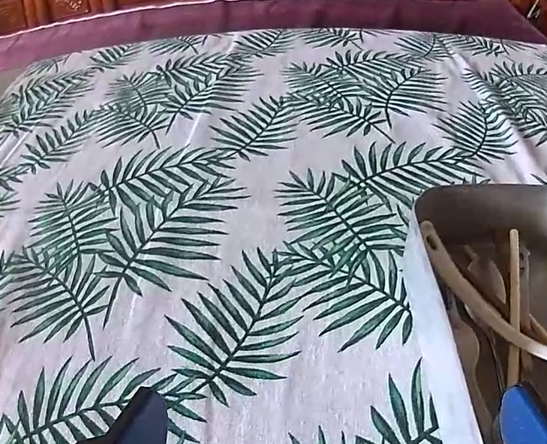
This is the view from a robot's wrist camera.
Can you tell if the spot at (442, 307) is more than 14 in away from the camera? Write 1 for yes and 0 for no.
0
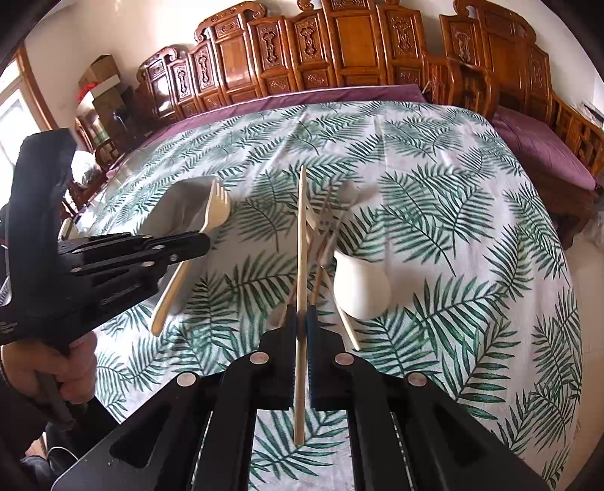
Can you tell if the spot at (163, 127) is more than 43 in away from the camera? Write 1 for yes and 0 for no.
1
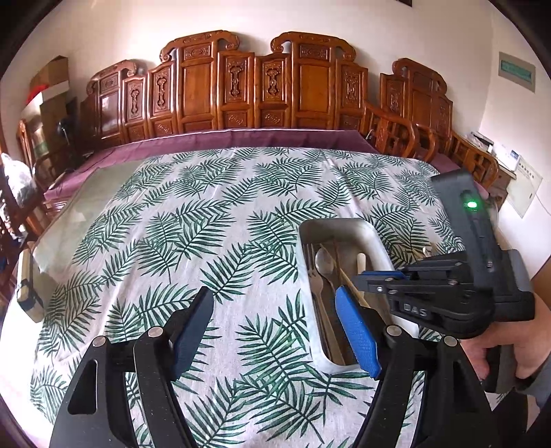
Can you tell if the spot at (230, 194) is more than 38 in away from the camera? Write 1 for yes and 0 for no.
0
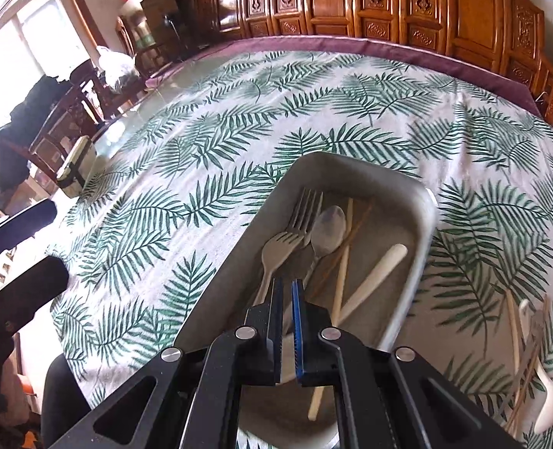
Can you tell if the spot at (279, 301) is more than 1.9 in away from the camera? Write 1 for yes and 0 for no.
1
